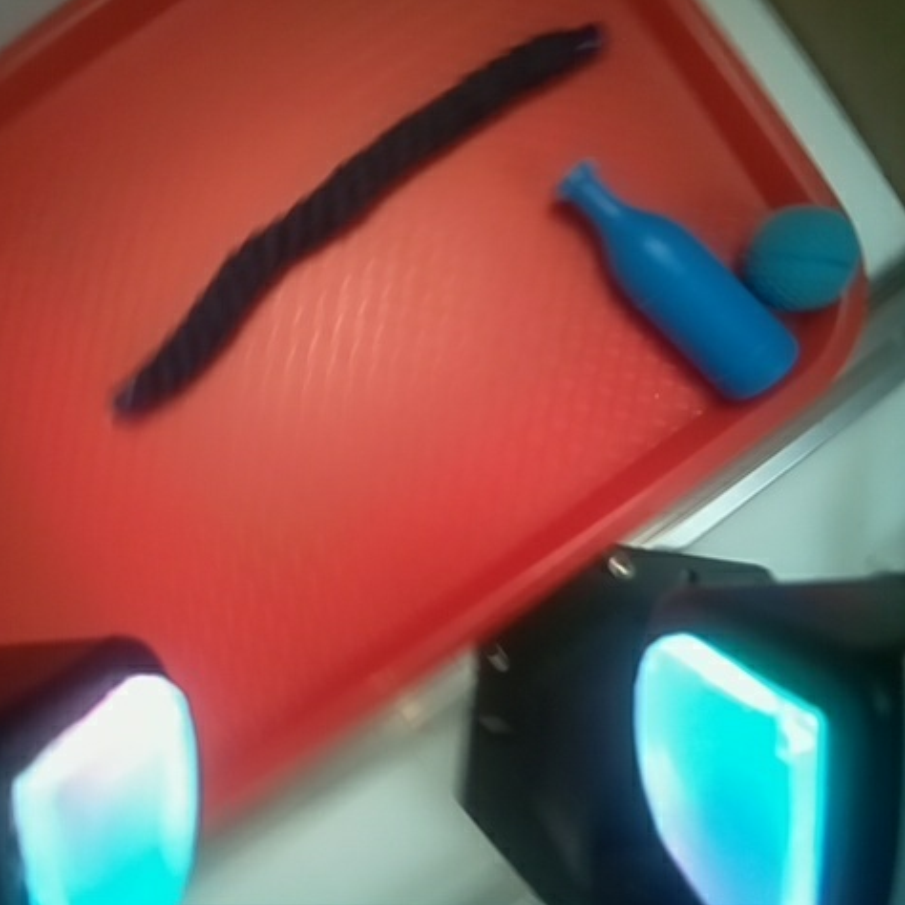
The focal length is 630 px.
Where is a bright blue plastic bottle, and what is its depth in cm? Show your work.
Location: (684, 289)
Endpoints: (568, 174), (776, 382)
Span in the image = √((776 − 568)² + (382 − 174)²) = 294 px
True span ≈ 11.5 cm
Depth = focal length × true span / span in the image = 630 × 11.5 / 294 = 24.6 cm
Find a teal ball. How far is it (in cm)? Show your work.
Location: (802, 258)
Endpoints: (745, 258), (860, 258)
Span in the image = 860 − 745 = 115 px
True span ≈ 4.4 cm
Depth = focal length × true span / span in the image = 630 × 4.4 / 115 = 24.1 cm
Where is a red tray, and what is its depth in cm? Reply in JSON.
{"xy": [441, 413], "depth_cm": 25.9}
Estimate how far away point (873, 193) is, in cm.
27.0
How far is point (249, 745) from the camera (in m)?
0.263
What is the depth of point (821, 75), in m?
0.266
